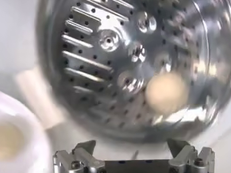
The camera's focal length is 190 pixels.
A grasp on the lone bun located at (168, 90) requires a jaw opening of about 72 mm.
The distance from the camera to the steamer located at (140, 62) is 333 mm.
